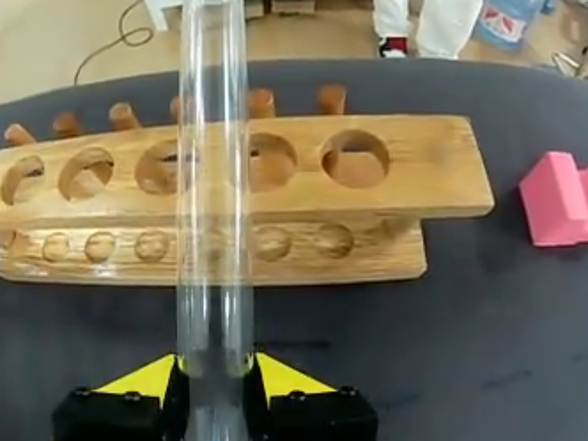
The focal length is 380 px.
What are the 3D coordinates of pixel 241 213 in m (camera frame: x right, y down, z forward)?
(-0.014, -0.002, 0.098)

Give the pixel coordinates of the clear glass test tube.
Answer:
(211, 165)

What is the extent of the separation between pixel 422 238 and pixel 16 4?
9.042 feet

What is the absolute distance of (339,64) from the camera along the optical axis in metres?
0.25

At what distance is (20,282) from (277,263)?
15.6cm

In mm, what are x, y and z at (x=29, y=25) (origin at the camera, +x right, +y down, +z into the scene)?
(-1445, -1143, 1520)

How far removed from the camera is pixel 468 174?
11.1 centimetres

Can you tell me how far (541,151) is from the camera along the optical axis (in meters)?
0.22

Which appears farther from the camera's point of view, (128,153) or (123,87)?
(123,87)

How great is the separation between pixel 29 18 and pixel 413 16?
2.07 meters

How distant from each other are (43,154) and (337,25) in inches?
57.96

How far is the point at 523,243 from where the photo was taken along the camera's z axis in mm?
193

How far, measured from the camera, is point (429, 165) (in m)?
0.11

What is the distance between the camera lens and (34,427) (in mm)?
146

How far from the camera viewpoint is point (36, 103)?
0.23 m

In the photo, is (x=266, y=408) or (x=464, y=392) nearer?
(x=266, y=408)

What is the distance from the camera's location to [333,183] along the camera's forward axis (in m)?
0.11

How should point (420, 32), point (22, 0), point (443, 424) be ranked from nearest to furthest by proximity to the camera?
point (443, 424)
point (420, 32)
point (22, 0)
